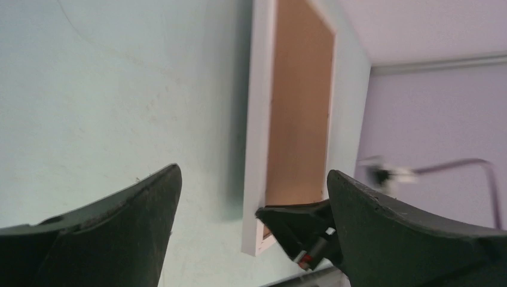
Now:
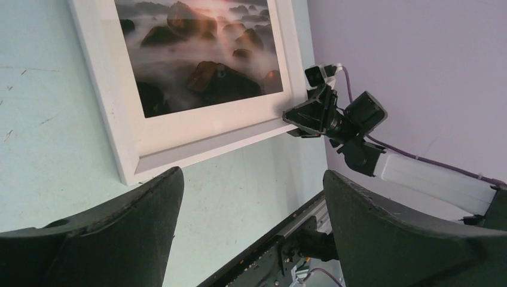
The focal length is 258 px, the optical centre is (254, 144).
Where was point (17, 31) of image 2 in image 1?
[188, 55]
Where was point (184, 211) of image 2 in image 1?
[226, 230]
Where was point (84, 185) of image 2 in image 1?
hidden
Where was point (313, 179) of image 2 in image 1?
hidden
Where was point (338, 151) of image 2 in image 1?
hidden
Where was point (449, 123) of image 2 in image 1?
hidden
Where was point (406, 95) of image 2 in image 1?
[436, 204]
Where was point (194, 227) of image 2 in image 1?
[228, 248]
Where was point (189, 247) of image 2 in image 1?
[218, 264]
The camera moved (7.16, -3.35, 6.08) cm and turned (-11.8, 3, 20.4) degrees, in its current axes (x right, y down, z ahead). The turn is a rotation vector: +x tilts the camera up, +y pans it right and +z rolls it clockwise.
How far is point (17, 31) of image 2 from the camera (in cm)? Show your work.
Match in image 1: (188, 55)
Lens distortion: small
Corrected for the turn = (188, 55) rotated by (11.8, -3, -20.4) degrees = (127, 25)
Shift in x = 127 - 17 = 110 px
Pixels from centre = 127 - 254 = -127 px
Depth = (focal length * move right - pixels from centre * move ahead) / shift = (258 * 7.16 - (-127) * 6.08) / 110 = (1847.28 - (-772.16)) / 110 = 2619.44 / 110 = 23.8 cm
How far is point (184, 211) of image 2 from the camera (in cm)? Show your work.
Match in image 1: (226, 230)
Lens distortion: small
Corrected for the turn = (226, 230) rotated by (11.8, -3, -20.4) degrees = (235, 182)
Shift in x = 235 - 184 = 51 px
Pixels from centre = 235 - 254 = -19 px
Depth = (focal length * move right - pixels from centre * move ahead) / shift = (258 * 7.16 - (-19) * 6.08) / 51 = (1847.28 - (-115.52)) / 51 = 1962.8 / 51 = 38.5 cm
